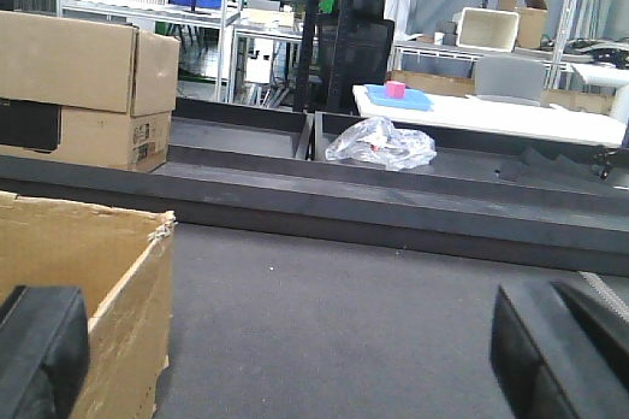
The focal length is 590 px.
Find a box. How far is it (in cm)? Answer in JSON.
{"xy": [7, 83], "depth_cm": 89.8}
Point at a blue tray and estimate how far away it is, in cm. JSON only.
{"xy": [416, 101], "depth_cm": 232.0}
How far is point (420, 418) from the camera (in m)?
0.575
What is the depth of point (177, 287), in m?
0.753
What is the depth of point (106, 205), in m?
0.918
